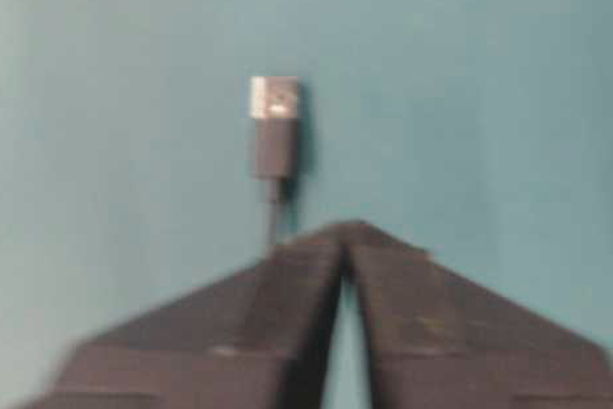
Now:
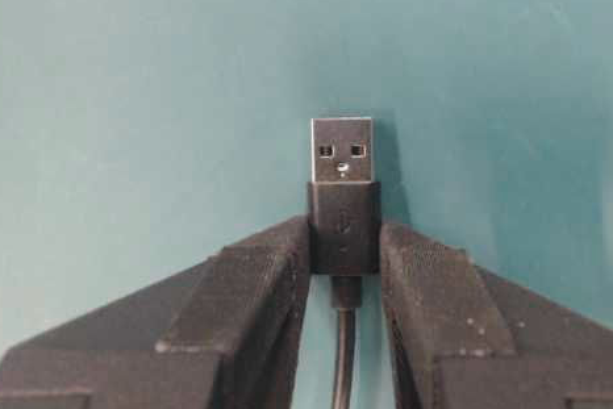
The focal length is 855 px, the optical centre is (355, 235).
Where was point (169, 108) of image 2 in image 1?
[155, 73]
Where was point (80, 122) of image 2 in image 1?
[100, 82]
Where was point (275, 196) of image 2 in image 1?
[217, 126]
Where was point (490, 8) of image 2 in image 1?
[348, 14]
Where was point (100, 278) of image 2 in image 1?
[103, 180]
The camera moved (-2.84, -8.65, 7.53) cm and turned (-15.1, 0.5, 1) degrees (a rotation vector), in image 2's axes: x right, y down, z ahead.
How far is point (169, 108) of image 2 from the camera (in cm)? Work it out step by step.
Match in image 1: (155, 73)
Lens distortion: small
With the camera's turn undone = (155, 73) rotated by (15.1, -0.5, -1) degrees = (123, -175)
Shift in y = -175 - 108 = -283 px
Pixels from centre = -175 - 235 = -410 px
Depth = (focal length * move down - pixels from centre * move ahead) / shift = (855 * (-8.65) - (-410) * 7.53) / (-283) = (-7395.75 - (-3087.3)) / (-283) = -4308.45 / (-283) = 15.2 cm
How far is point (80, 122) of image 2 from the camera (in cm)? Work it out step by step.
Match in image 1: (100, 82)
Lens distortion: small
With the camera's turn undone = (100, 82) rotated by (15.1, -0.5, -1) degrees = (64, -164)
Shift in y = -164 - 122 = -286 px
Pixels from centre = -164 - 235 = -399 px
Depth = (focal length * move down - pixels from centre * move ahead) / shift = (855 * (-8.65) - (-399) * 7.53) / (-286) = (-7395.75 - (-3004.47)) / (-286) = -4391.28 / (-286) = 15.4 cm
